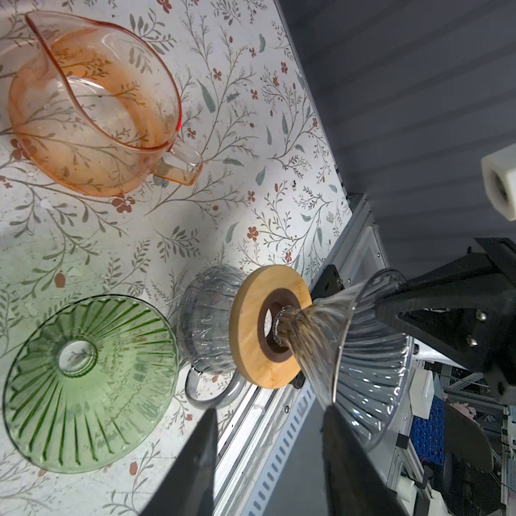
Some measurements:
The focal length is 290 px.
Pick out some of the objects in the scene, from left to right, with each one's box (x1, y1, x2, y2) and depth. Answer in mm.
green glass coffee dripper: [3, 295, 178, 473], 222 mm
clear ribbed glass cup: [176, 264, 247, 408], 290 mm
wooden ring: [229, 265, 312, 389], 238 mm

